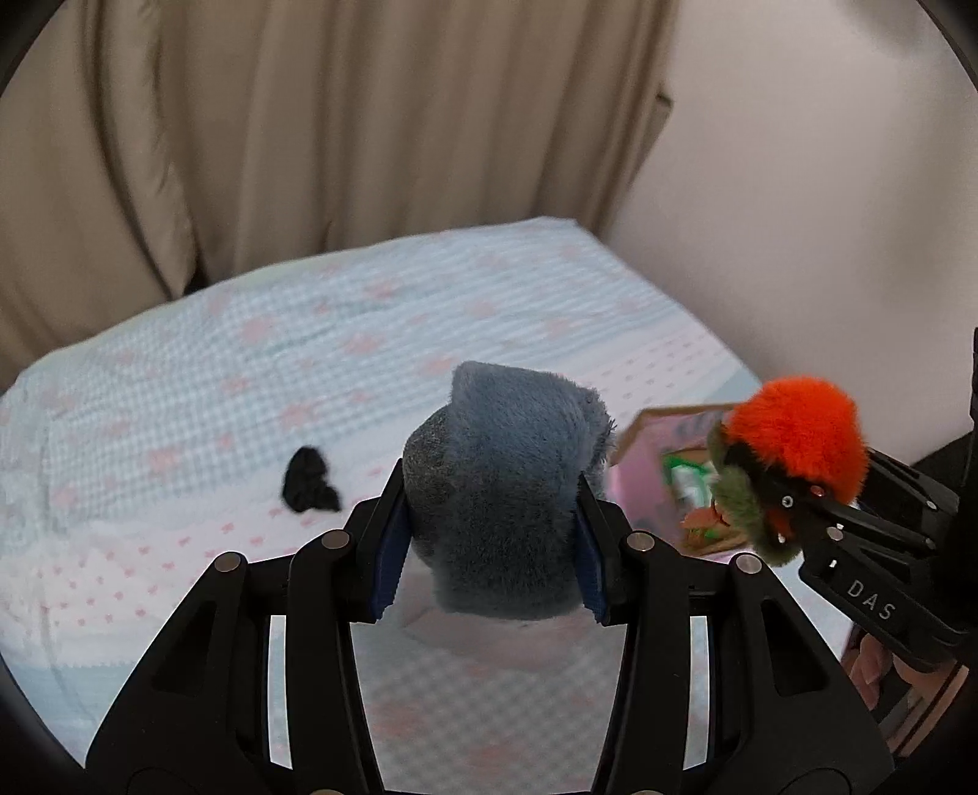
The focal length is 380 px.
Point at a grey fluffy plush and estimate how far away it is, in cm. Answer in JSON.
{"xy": [502, 490], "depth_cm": 9.6}
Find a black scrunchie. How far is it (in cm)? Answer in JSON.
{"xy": [309, 490], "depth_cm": 34.8}
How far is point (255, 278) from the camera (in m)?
0.533
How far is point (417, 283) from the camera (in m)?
0.585
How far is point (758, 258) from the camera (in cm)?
64.5
